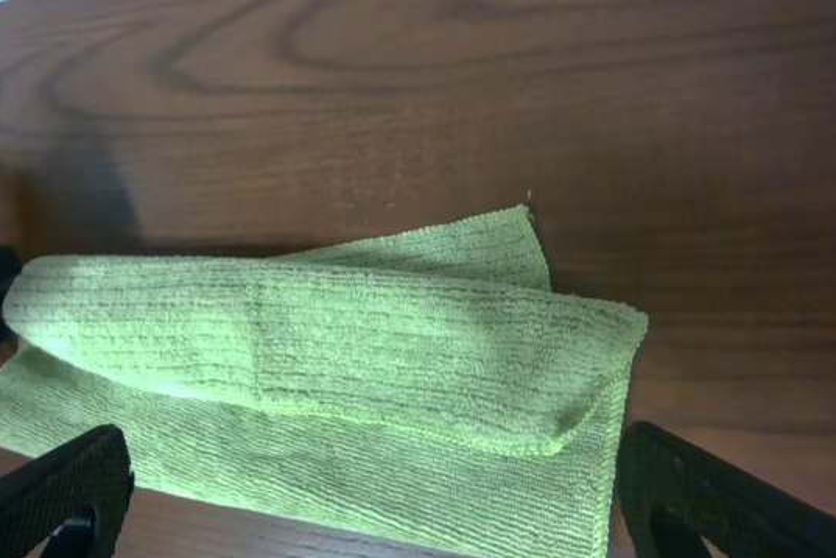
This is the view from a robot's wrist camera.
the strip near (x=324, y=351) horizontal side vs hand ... left
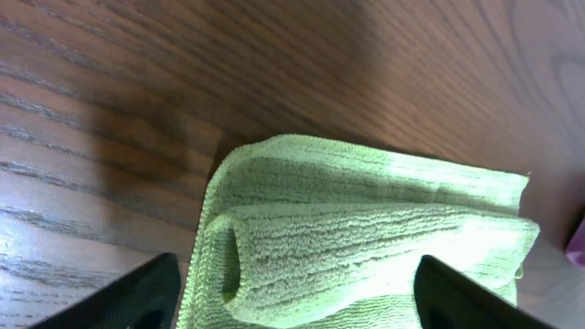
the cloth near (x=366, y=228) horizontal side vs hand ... right
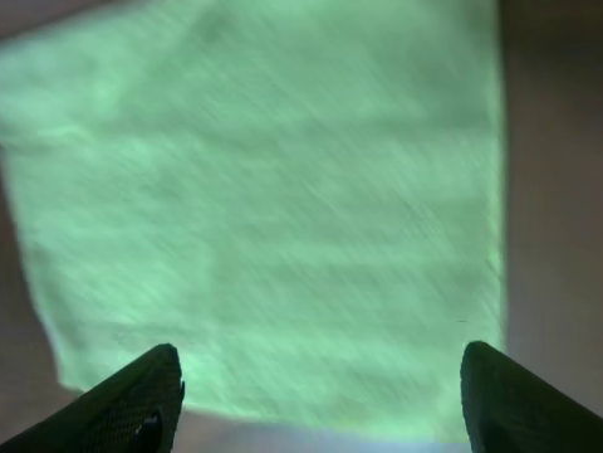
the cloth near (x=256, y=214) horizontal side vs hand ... left
